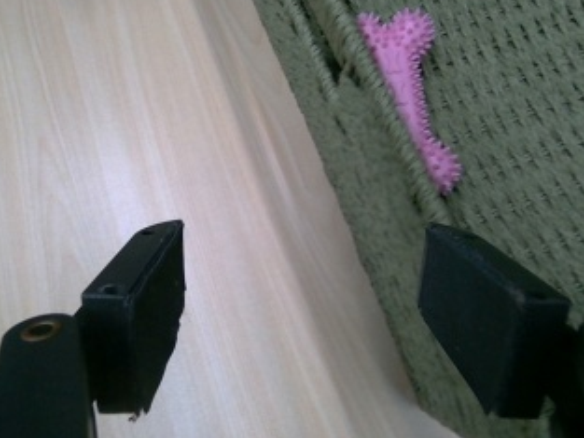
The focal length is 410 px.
Q1. Between pixel (x=75, y=347) and pixel (x=428, y=176), which is at greater depth?
A1. Pixel (x=428, y=176) is deeper.

Q2. What's the camera depth reading for pixel (x=92, y=176)? A rough figure will do.
A2. Around 26 centimeters.

Q3. I'm wondering how far pixel (x=390, y=103) is from pixel (x=538, y=407). A rough figure will do.
A3. Somewhere around 10 centimeters.

